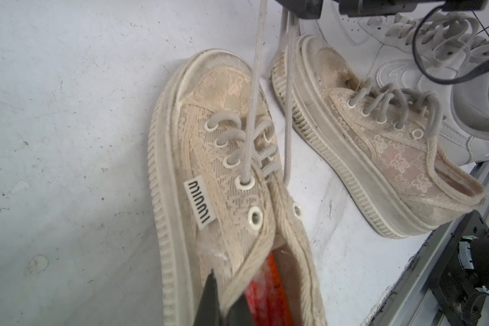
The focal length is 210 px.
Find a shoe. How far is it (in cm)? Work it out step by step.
Pixel: (372, 138)
Edge pixels: (304, 35), (450, 220)
Apparent span = √((450 − 304)² + (220 − 35)²) = 236 px
Real span ≈ 22.2 cm
Distance from the camera = focal length × real span ÷ apparent span = 210 × 22.2 ÷ 236 = 19.8 cm
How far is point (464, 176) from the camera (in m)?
0.20
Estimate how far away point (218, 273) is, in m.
0.08
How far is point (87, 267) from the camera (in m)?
0.13
